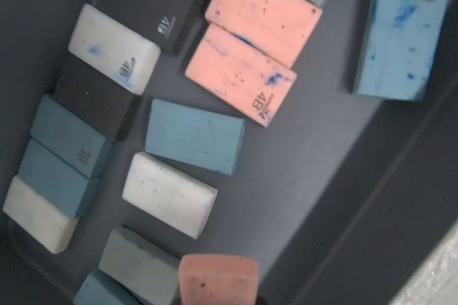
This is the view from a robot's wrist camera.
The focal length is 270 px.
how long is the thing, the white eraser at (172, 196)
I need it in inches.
1.8 in.
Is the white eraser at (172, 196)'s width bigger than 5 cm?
Nope.
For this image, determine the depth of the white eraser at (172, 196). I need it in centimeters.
13.0 cm.
